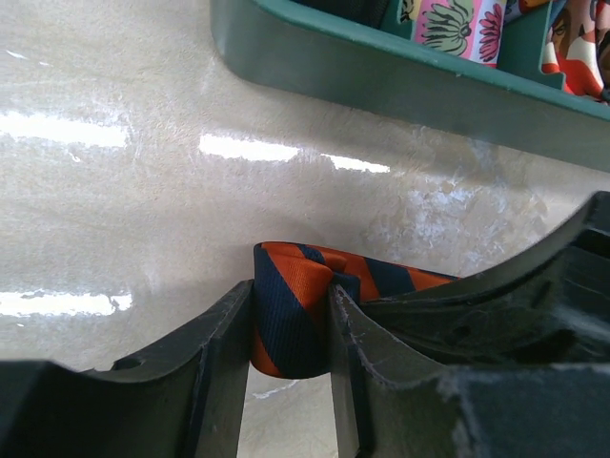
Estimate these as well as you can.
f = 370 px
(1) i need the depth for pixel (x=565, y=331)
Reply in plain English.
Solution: It's roughly 76 millimetres from the lens.
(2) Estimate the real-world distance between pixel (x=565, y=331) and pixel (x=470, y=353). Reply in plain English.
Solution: My estimate is 30 millimetres.
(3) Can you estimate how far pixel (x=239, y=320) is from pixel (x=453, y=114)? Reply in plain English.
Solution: About 122 millimetres, straight-line.
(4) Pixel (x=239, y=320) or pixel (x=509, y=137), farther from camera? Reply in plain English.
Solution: Pixel (x=509, y=137) is deeper.
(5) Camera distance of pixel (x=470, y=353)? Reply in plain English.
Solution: About 101 millimetres from the camera.
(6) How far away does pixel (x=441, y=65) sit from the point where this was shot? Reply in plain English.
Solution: 103 millimetres.
